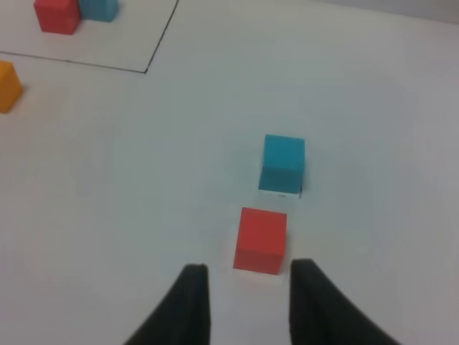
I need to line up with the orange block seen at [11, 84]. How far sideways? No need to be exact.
Left 9 in.
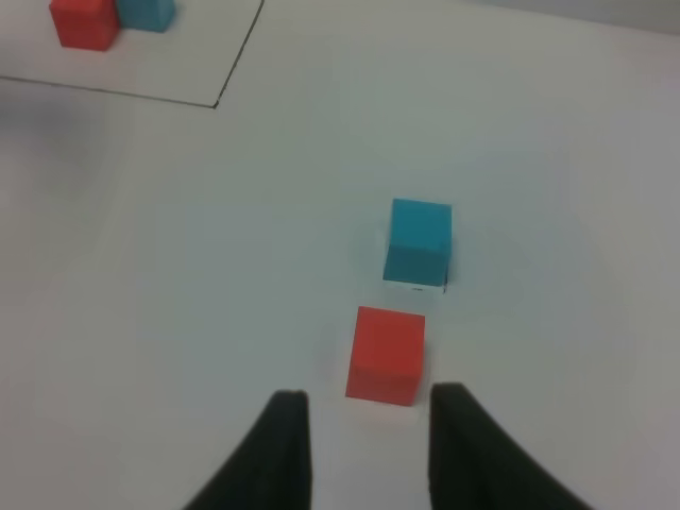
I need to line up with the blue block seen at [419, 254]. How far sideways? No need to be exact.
Right 2 in.
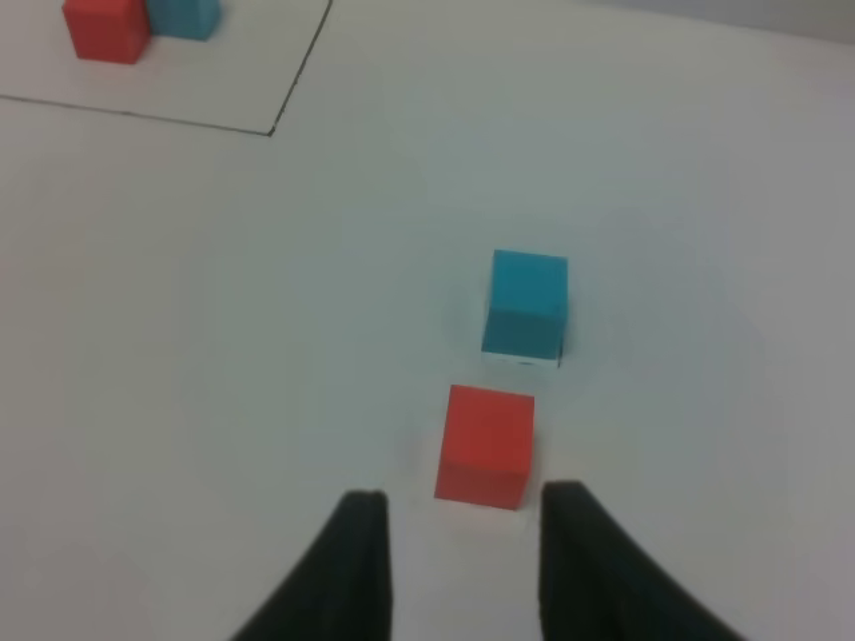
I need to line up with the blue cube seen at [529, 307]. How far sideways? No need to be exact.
Right 2 in.
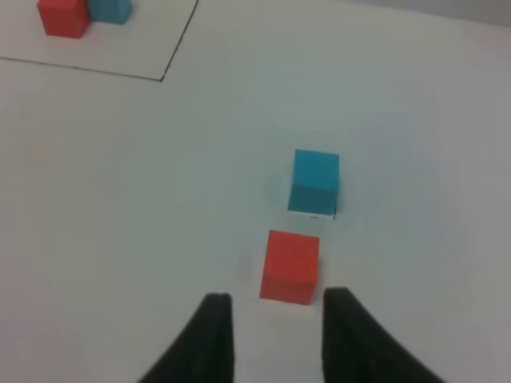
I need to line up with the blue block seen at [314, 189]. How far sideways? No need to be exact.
Right 2 in.
